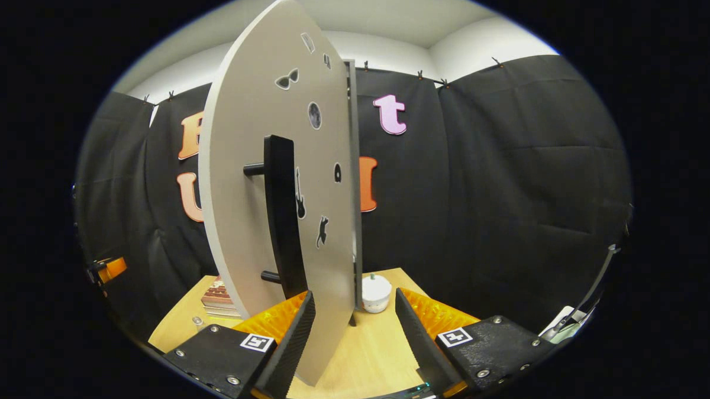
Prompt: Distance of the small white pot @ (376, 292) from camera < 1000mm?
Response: yes

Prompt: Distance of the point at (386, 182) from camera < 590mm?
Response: no

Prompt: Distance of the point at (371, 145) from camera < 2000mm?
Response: yes

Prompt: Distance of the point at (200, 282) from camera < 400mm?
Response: no

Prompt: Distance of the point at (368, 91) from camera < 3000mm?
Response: yes

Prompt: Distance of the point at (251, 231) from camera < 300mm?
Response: yes

